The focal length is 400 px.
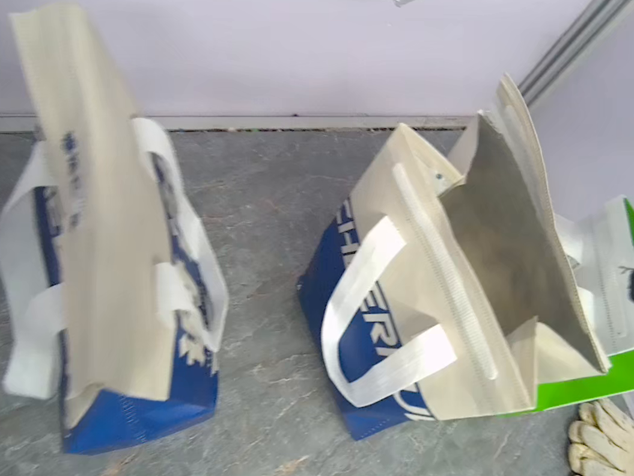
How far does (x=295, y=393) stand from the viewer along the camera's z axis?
441 millimetres

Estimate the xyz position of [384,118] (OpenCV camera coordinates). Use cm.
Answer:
(11.4, -18.3, 69.6)

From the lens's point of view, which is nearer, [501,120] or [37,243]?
[501,120]

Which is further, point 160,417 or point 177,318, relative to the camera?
point 160,417

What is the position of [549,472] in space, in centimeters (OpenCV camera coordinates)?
(30.1, 28.3, 48.6)

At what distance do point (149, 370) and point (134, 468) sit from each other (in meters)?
0.240

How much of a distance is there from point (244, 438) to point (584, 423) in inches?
17.69

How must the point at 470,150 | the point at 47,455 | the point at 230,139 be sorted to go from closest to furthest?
1. the point at 470,150
2. the point at 47,455
3. the point at 230,139

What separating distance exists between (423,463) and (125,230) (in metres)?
0.409

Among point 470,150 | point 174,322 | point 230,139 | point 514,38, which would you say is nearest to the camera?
point 174,322

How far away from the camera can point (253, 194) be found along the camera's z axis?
54.5cm

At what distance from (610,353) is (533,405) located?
0.327 feet

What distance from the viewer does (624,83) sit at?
61.1 cm

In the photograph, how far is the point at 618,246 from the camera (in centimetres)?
30.4

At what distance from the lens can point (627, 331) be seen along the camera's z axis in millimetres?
275

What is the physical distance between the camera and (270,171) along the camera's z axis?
57.2 cm

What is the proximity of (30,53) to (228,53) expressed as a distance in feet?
1.081

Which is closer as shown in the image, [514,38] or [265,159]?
[265,159]

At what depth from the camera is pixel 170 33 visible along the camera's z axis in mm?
490

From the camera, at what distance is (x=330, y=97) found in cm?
63.7

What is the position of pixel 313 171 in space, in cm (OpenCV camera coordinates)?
(-0.3, -8.6, 59.5)

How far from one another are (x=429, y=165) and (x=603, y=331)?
175mm

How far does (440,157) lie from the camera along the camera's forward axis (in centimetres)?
29.0
